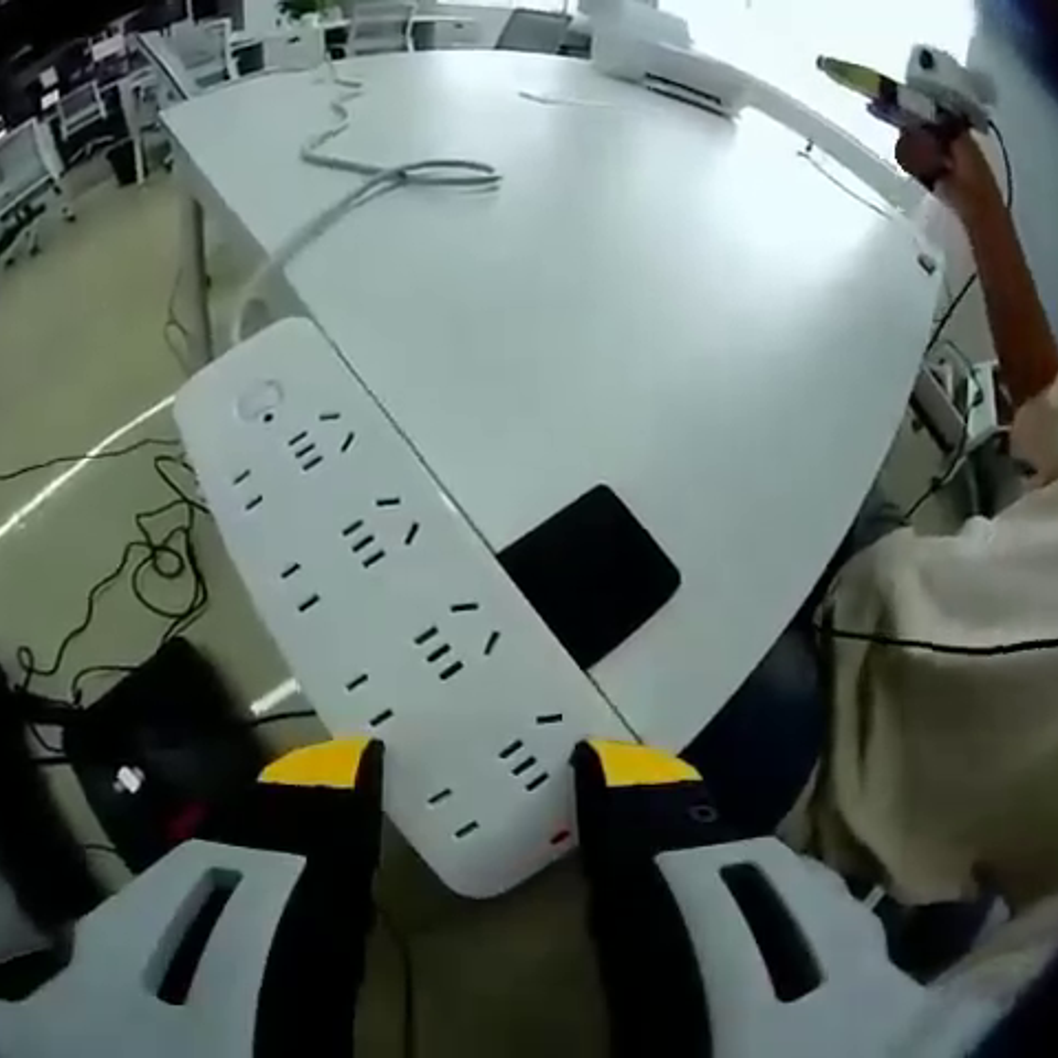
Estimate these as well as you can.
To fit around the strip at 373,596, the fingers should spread 7 cm.
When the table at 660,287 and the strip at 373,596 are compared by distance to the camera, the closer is the strip.
